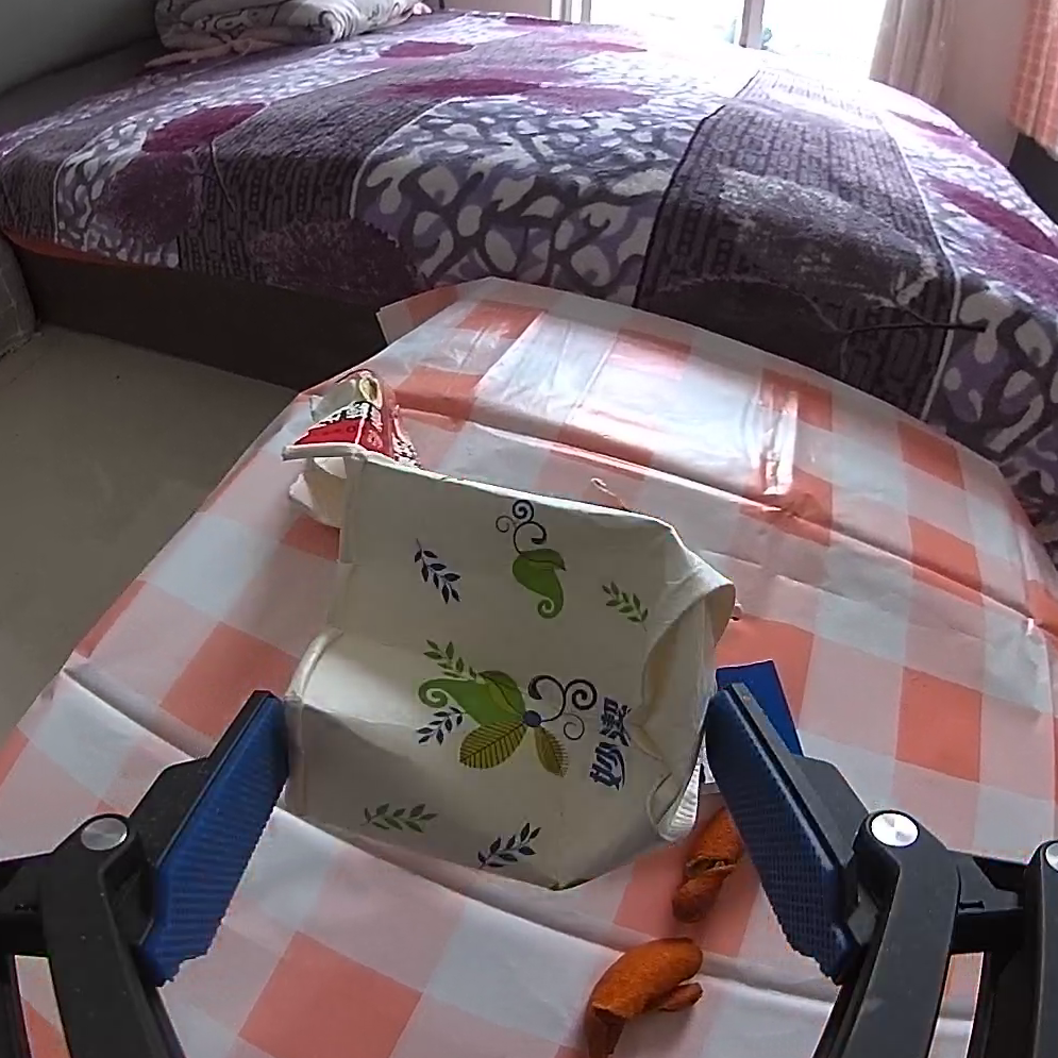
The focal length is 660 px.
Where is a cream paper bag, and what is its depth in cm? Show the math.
Position in the image: (503, 689)
Edge pixels: (467, 863), (546, 497)
Size in the image = √((546 - 467)² + (863 - 497)²) = 374 px
True size ≈ 7.0 cm
Distance = focal length × true size / size in the image = 660 × 7.0 / 374 = 12.4 cm
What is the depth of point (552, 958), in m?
0.217
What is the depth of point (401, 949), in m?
0.218
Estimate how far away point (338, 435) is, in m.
0.313
